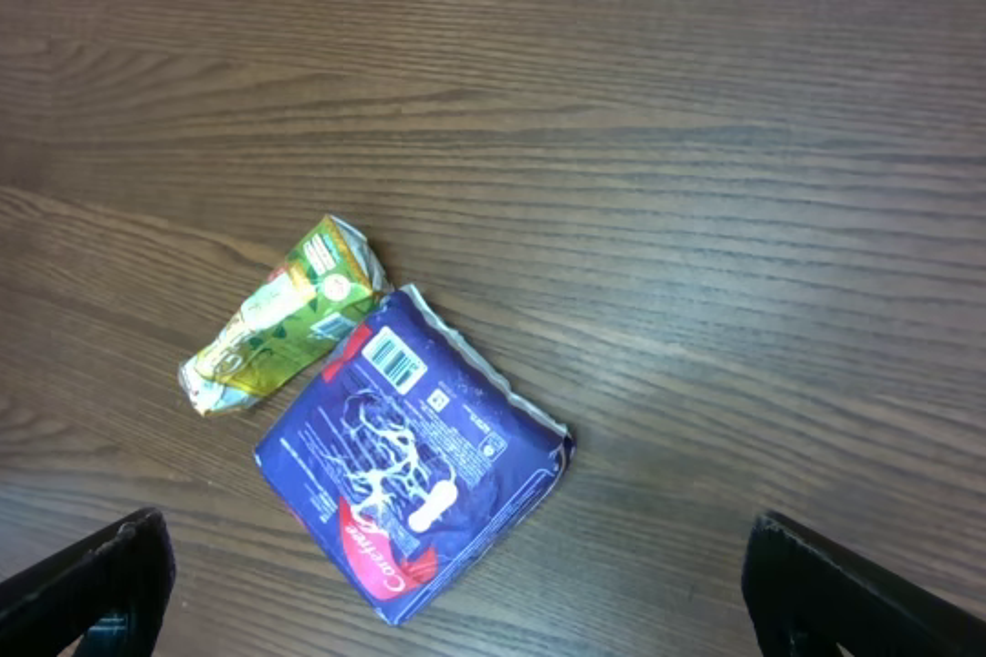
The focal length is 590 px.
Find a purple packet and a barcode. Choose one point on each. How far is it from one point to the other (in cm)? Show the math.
Purple packet: at (409, 455), depth ≈ 28.7 cm
Barcode: at (389, 354), depth ≈ 29.7 cm
Offset in the image plane ≈ 4.9 cm
Depth offset = 29.7 − 28.7 = 1.0 cm
Total distance = √(offset in the image plane² + depth offset²) = √(4.9² + 1.0²) = 5.0 cm
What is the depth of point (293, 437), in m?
0.308
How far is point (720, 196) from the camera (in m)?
0.308
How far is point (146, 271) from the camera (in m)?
0.425
